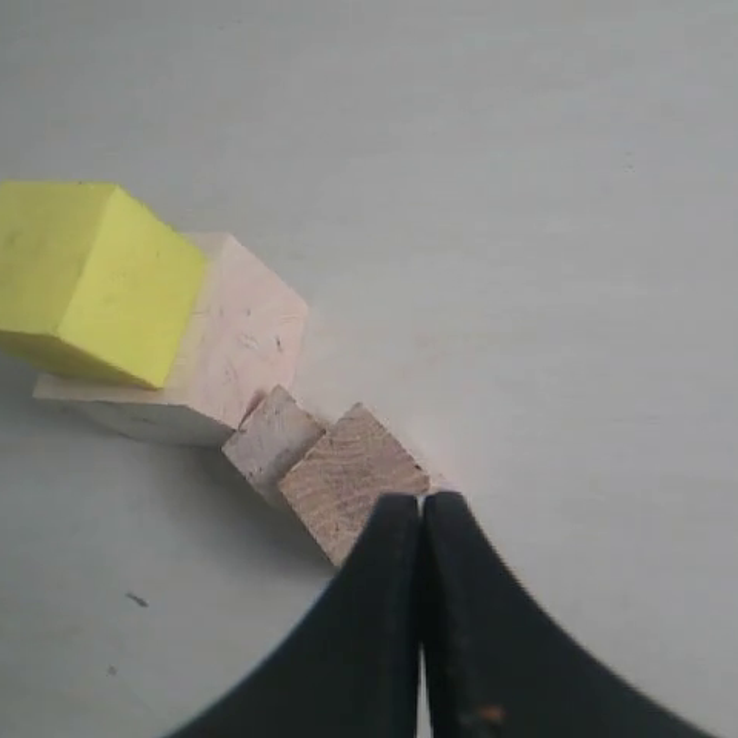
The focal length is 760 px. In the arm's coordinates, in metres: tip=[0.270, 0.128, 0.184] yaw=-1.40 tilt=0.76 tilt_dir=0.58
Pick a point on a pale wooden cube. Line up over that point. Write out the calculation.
Pale wooden cube: pixel (275, 437)
Going straight down, the gripper lands at: (585, 581)
Offset right in the image ≈ -0.123 m
Offset up in the image ≈ 0.058 m
Image right, in the arm's axes = (cos(yaw), sin(yaw)) = (cos(-1.40), sin(-1.40)) = (0.170, -0.985)
Image up, in the arm's axes = (-sin(yaw), cos(yaw)) = (0.985, 0.170)
Move = offset right × image right + offset up × image up = -0.123 × (0.170, -0.985) + 0.058 × (0.985, 0.170) = (0.036, 0.131) m
Target = tip + move = (0.270, 0.128) + (0.036, 0.131) = (0.306, 0.259) m
Length of the move = √(0.036² + 0.131²) = 0.136 m
Lined up before moving (within 0.02 m)? 0.136 ≥ 0.02, so no
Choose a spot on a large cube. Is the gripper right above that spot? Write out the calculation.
Large cube: pixel (73, 280)
Going straight down, the gripper lands at: (585, 581)
Offset right in the image ≈ -0.154 m
Offset up in the image ≈ 0.098 m
Image right, in the arm's axes = (cos(yaw), sin(yaw)) = (cos(-1.40), sin(-1.40)) = (0.170, -0.985)
Image up, in the arm's axes = (-sin(yaw), cos(yaw)) = (0.985, 0.170)
Move = offset right × image right + offset up × image up = -0.154 × (0.170, -0.985) + 0.098 × (0.985, 0.170) = (0.070, 0.168) m
Target = tip + move = (0.270, 0.128) + (0.070, 0.168) = (0.340, 0.296) m
Length of the move = √(0.070² + 0.168²) = 0.182 m
Lined up (within 0.02 m)? 0.182 ≥ 0.02, so no
